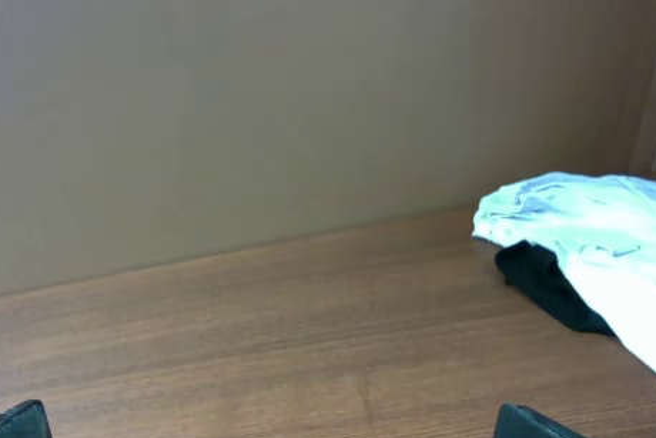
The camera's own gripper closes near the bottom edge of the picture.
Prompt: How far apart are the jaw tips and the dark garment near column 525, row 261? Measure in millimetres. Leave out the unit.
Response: 427

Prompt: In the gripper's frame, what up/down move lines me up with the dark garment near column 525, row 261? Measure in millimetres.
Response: 121 down

